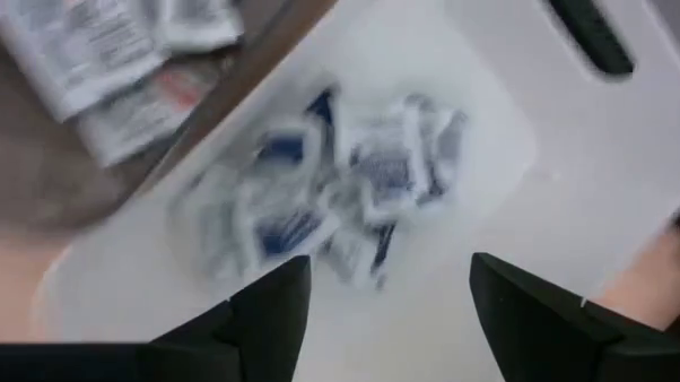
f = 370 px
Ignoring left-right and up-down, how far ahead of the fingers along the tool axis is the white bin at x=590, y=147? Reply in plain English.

Depth-wise, along the approach, the white bin at x=590, y=147 lies in front of the fingers by 10.4 centimetres.

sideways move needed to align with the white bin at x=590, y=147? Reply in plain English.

To be in line with the white bin at x=590, y=147, the fingertips should slide 12.1 centimetres right.

